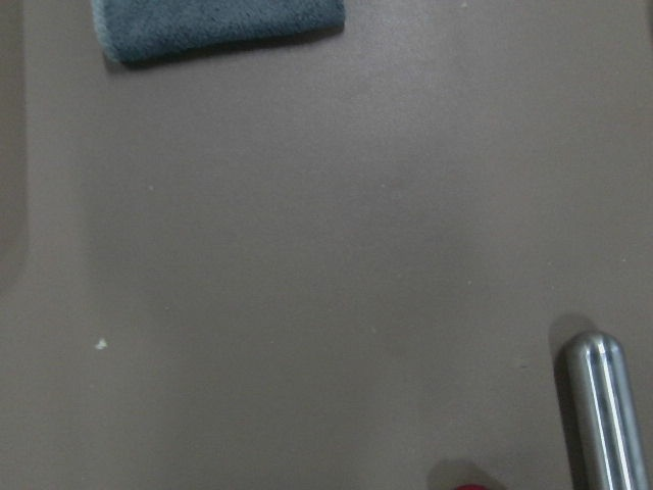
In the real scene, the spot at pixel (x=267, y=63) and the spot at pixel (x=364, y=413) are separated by 18.0 centimetres, point to point.
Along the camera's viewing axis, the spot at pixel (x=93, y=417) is 23.0 centimetres out.
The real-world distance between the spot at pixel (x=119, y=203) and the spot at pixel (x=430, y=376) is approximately 17.5 centimetres.
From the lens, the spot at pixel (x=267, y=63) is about 24.0 centimetres away.
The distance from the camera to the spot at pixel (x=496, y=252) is 23.2 centimetres.
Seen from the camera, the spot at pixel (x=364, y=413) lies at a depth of 22.8 centimetres.
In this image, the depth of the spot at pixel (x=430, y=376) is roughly 22.8 centimetres.
